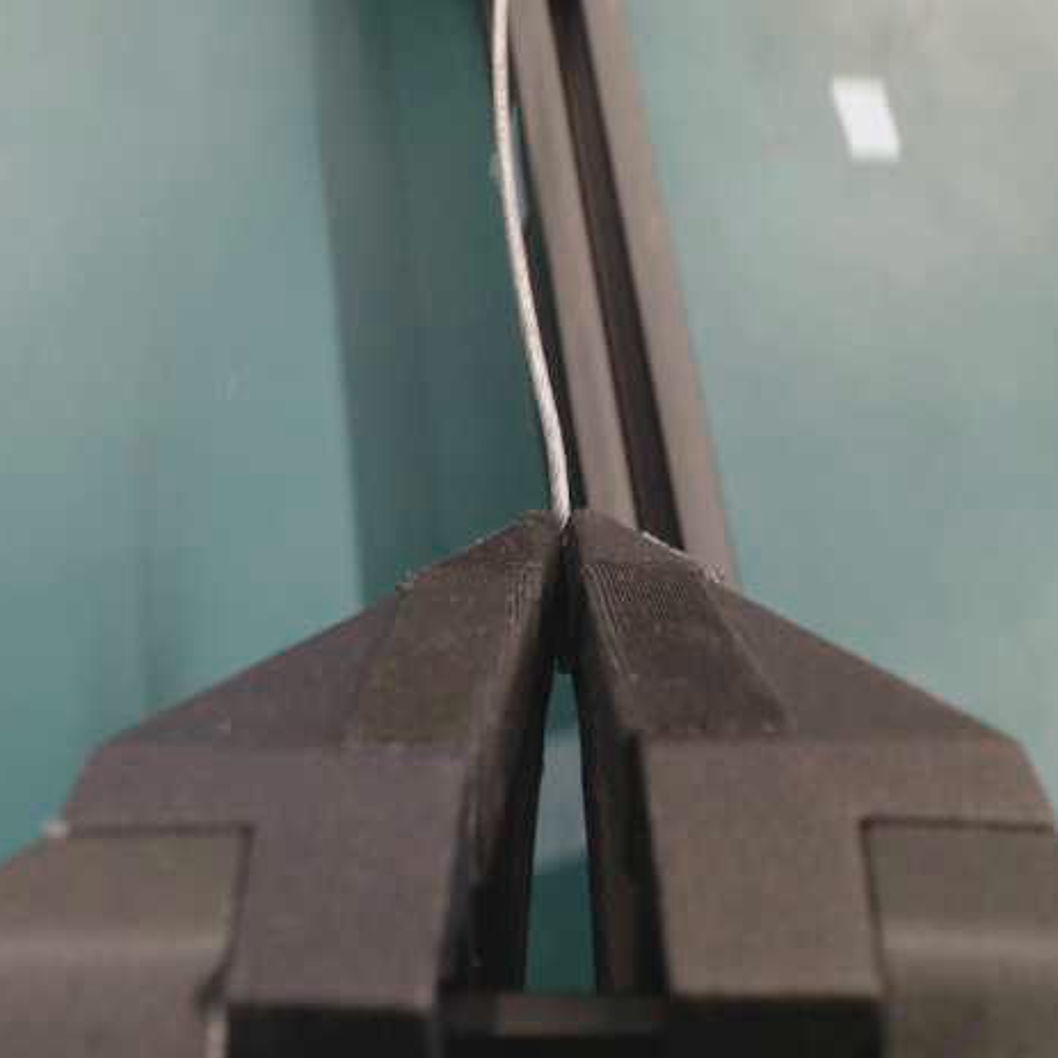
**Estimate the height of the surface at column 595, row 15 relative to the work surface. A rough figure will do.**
4 cm

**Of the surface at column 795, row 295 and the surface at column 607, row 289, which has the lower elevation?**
The surface at column 795, row 295

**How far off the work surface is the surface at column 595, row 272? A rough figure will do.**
3 cm

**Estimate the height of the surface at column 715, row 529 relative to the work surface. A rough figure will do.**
4 cm

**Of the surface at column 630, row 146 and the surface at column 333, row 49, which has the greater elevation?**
The surface at column 630, row 146

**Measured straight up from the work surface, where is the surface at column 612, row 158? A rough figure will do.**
4 cm

